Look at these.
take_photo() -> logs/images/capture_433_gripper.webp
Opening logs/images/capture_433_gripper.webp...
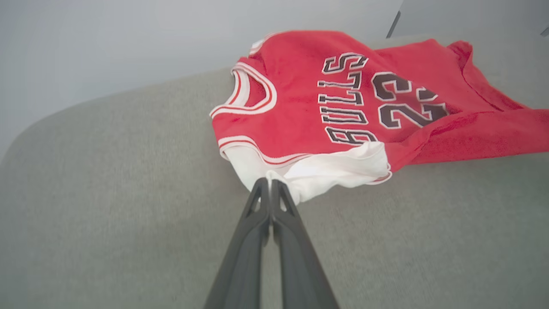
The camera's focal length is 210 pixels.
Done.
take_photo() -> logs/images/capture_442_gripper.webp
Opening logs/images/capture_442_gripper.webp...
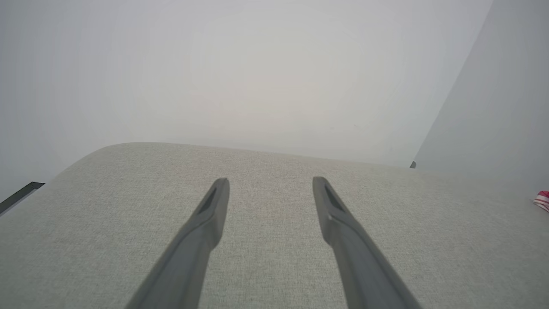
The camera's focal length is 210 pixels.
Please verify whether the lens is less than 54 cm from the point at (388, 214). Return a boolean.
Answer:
True
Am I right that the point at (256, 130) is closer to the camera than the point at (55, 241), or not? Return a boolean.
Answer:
False
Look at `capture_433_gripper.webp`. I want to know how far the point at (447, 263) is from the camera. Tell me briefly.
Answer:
Close to 20.8 cm.
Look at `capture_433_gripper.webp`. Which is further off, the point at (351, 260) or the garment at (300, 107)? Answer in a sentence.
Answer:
The garment at (300, 107) is further away.
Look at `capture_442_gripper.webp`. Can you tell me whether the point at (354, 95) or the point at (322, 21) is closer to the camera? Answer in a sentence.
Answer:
It looks like the point at (322, 21) is nearer.
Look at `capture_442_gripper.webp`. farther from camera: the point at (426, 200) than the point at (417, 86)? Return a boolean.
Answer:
False
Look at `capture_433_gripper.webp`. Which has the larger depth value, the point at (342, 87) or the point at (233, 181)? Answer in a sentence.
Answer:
The point at (342, 87) is the more distant one.
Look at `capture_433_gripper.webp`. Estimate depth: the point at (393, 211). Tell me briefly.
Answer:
Roughly 23.0 cm.
